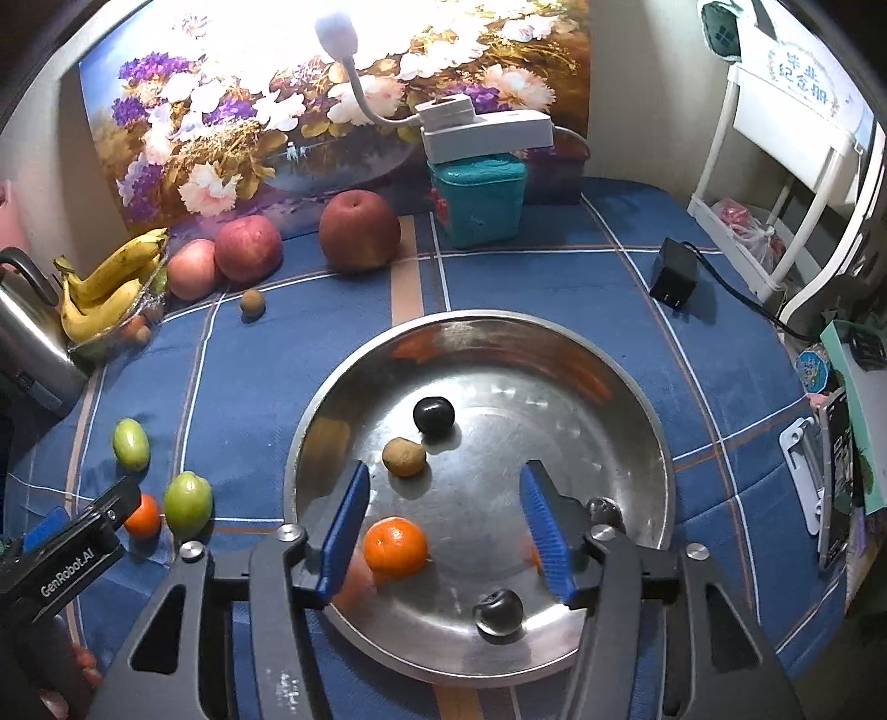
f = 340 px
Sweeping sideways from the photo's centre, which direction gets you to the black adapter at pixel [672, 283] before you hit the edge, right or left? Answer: right
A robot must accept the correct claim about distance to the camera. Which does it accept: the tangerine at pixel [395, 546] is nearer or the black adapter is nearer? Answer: the tangerine is nearer
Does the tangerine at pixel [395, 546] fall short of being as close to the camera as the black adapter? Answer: no
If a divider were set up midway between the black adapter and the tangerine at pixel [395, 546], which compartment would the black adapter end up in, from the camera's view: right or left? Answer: right
